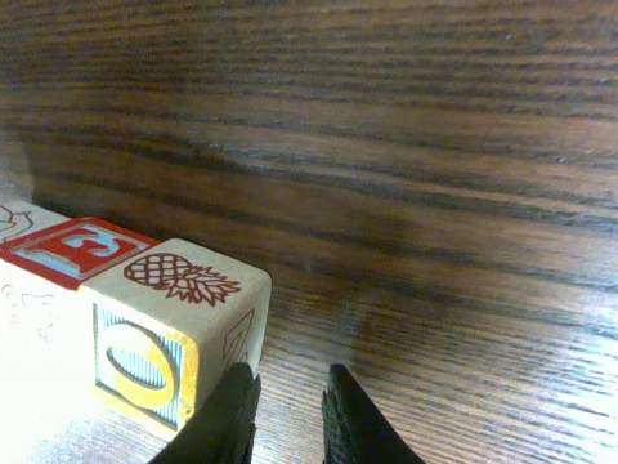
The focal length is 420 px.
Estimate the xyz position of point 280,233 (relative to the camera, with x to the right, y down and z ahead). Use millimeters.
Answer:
(-7, 0, 96)

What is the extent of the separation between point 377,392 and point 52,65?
0.120m

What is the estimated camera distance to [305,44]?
0.267 feet

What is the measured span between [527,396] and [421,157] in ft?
0.171

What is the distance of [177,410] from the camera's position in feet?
0.277

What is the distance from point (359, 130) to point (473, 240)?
0.030m

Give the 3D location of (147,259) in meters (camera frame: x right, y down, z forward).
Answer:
(-0.038, 0.007, 0.097)

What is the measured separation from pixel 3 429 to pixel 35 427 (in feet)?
0.101

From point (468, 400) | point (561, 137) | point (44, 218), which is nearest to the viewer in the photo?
point (561, 137)

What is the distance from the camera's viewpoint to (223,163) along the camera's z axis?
0.317 feet

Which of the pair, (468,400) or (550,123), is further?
(468,400)

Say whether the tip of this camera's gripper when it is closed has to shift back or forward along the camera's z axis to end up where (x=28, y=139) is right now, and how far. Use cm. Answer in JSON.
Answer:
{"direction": "forward", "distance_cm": 2.7}

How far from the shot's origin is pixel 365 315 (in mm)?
94

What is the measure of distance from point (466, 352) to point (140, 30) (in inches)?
4.01

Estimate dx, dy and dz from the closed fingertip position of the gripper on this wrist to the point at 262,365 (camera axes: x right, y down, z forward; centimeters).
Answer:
(-0.7, 0.1, 1.6)

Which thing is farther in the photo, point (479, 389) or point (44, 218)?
point (44, 218)

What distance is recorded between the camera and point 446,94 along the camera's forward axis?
0.075 m

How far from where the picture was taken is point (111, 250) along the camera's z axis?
0.100 m

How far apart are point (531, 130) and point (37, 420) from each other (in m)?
0.209

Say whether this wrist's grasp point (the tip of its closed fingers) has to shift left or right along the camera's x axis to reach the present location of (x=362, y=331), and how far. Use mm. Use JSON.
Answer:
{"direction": "right", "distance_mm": 17}

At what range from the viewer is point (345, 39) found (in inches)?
3.09

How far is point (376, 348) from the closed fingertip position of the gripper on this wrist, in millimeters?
22

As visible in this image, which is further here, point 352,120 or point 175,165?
point 175,165

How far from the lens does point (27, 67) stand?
0.113 metres

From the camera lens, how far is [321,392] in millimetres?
106

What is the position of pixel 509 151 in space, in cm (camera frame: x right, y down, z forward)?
(3.4, -1.4, 7.4)

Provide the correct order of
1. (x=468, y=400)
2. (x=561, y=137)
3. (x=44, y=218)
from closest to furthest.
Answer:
(x=561, y=137) → (x=468, y=400) → (x=44, y=218)
